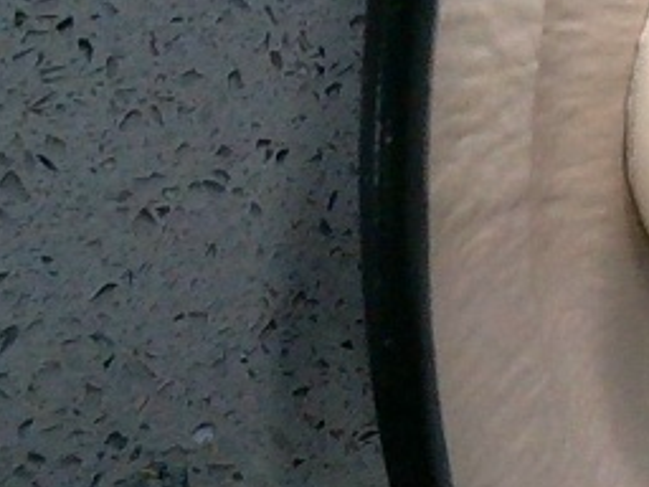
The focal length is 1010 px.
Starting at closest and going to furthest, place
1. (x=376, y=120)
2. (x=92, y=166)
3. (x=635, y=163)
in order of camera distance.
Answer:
(x=376, y=120)
(x=92, y=166)
(x=635, y=163)

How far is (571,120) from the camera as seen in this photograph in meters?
0.131

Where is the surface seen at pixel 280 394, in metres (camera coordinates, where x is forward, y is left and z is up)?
(0.137, 0.006, -0.020)

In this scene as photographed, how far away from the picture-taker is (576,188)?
136 mm

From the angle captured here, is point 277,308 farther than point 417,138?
Yes

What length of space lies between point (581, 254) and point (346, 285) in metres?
0.034

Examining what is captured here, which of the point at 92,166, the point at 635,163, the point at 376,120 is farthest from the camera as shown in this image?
the point at 635,163

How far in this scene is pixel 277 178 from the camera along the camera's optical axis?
0.429 feet

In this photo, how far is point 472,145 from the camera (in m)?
0.087

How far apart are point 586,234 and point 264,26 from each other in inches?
2.07

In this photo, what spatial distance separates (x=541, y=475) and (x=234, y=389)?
0.134 ft

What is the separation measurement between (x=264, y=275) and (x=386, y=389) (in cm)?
5.3

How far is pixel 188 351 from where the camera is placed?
0.127m

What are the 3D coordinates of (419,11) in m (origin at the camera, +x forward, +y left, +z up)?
(0.070, -0.007, 0.016)

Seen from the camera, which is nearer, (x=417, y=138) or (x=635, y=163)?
(x=417, y=138)

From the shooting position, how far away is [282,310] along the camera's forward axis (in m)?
0.135

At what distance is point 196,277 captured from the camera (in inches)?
4.95

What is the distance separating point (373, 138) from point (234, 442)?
71 millimetres

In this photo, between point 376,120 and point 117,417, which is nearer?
point 376,120

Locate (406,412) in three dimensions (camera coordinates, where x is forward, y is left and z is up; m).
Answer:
(0.081, -0.007, -0.014)

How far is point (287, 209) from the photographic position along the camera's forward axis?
13.2 centimetres

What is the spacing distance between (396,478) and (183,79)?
0.056 meters

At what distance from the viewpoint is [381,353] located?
0.080 metres
